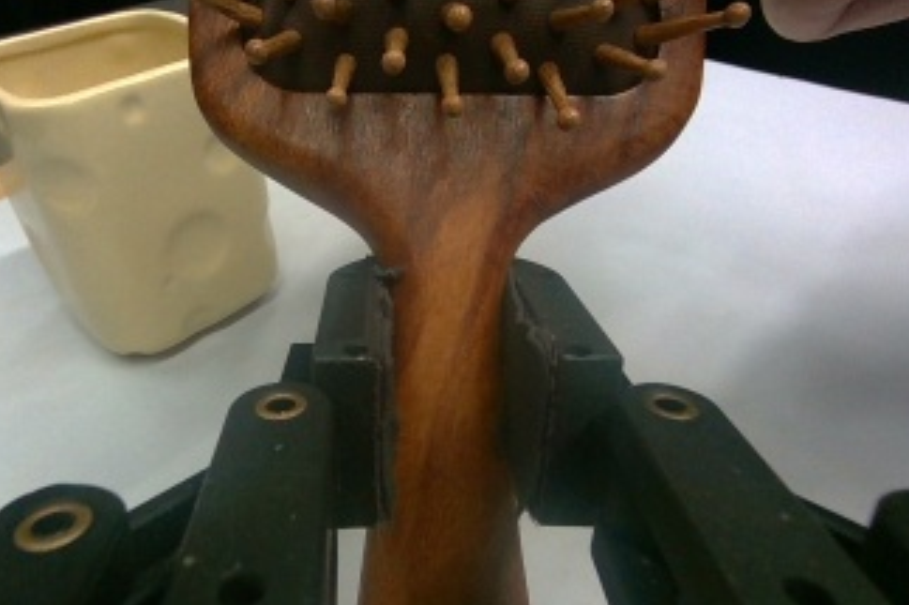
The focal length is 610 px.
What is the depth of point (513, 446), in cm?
8.1
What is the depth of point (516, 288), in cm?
8.4
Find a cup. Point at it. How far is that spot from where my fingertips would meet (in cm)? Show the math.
Where the fingertips would meet: pixel (434, 330), depth ≈ 11.4 cm
Cup: pixel (136, 198), depth ≈ 20.5 cm
Ahead = object depth - fingertip depth = 20.5 - 11.4 = 9.1 cm
Right of the fingertips ≈ -9.3 cm
Down from the fingertips ≈ -3.8 cm
Straight-line distance = √(ahead² + right² + down²) = √(9.1² + (-9.3)² + (-3.8)²) = 13.6 cm
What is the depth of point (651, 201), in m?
0.330
